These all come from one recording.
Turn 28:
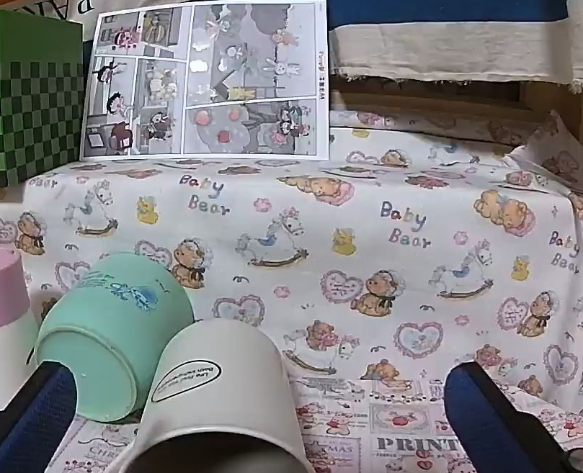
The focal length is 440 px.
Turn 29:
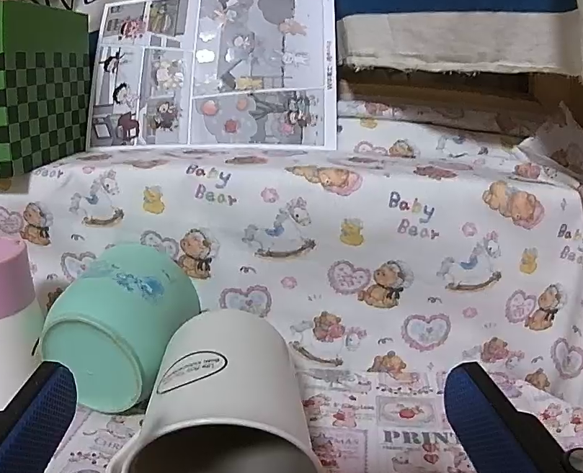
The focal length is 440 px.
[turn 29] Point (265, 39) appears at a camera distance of thirty-seven centimetres.
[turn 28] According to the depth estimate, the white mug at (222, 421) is sixteen centimetres from the camera.
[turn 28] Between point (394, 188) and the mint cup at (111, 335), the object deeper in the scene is point (394, 188).
